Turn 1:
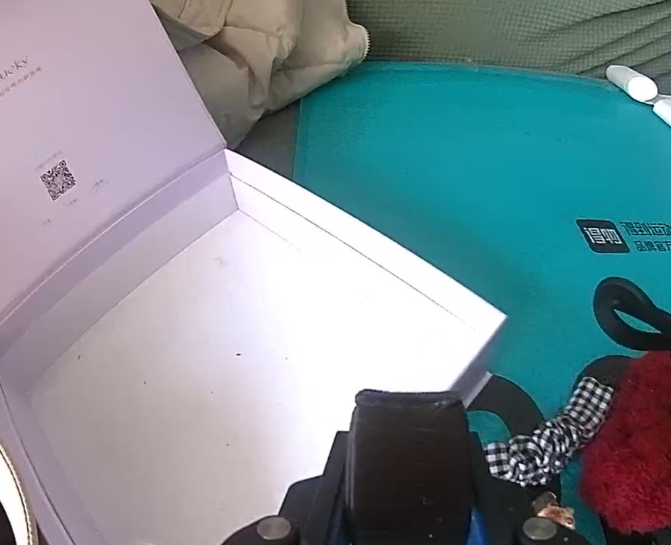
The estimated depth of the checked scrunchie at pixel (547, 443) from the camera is 7.2 inches.
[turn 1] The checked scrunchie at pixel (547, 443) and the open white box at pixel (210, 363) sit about 7.5 inches from each other.
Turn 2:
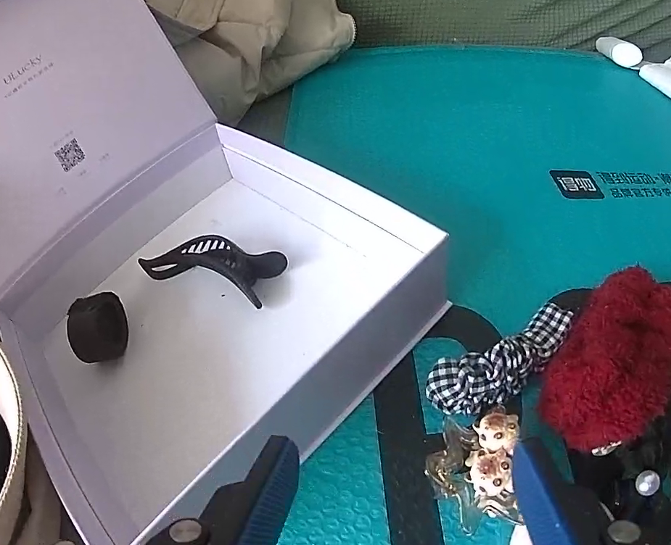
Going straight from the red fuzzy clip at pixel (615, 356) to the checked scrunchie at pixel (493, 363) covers 2.4 inches.
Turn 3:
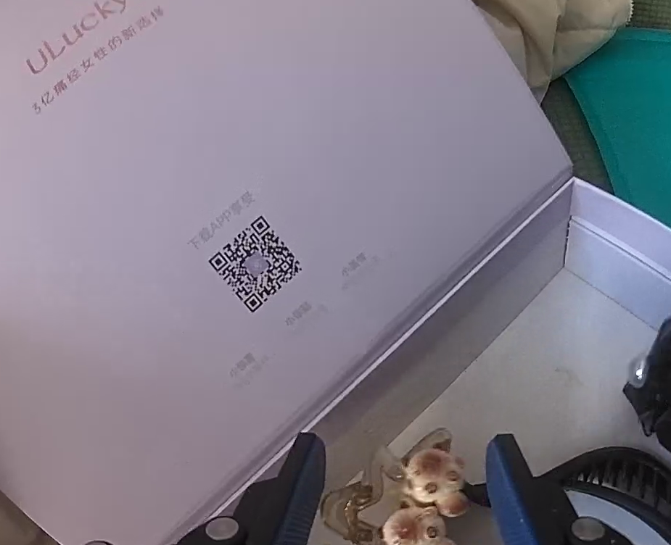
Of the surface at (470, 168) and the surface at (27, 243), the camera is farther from the surface at (470, 168).
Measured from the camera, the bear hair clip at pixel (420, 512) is 4.5 inches away.
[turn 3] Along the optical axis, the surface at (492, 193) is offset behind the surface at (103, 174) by 1.3 inches.
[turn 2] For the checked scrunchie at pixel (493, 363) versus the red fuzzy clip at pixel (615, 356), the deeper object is the checked scrunchie.
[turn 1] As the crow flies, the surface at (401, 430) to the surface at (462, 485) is 0.7 inches.
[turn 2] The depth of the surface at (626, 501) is 5.9 inches.
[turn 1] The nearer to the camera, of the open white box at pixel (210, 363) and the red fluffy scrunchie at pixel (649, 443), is the red fluffy scrunchie.
